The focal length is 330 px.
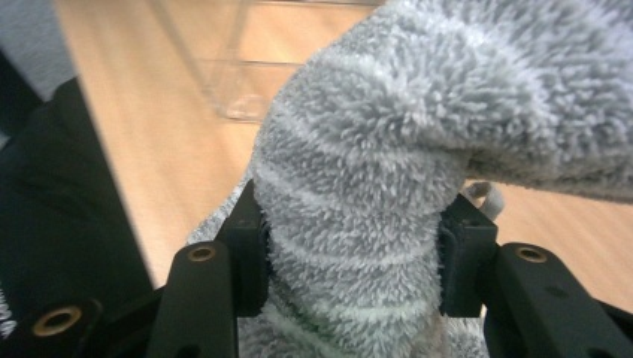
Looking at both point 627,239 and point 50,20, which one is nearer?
point 627,239

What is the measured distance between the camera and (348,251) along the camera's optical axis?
0.233 feet

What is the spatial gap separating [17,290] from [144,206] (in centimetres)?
10.7

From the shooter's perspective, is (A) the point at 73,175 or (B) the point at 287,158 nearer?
(B) the point at 287,158

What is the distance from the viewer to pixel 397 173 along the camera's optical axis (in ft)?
0.221

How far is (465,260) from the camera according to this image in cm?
7.1

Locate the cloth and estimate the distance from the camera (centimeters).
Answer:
(359, 149), 6.7 centimeters

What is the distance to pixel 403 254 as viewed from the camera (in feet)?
0.234

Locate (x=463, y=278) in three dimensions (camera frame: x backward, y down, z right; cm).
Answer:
(-7.2, 2.2, 3.3)

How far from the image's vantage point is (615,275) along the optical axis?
0.486ft

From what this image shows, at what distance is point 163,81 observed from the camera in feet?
0.662

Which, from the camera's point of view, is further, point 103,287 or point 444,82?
point 103,287

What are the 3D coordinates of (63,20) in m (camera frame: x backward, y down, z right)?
(-0.226, -0.111, -0.177)

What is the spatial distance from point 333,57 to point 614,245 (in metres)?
0.171

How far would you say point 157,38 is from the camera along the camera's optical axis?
216mm

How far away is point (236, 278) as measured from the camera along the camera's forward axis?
0.073 metres

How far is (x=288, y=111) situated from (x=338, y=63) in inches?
0.61
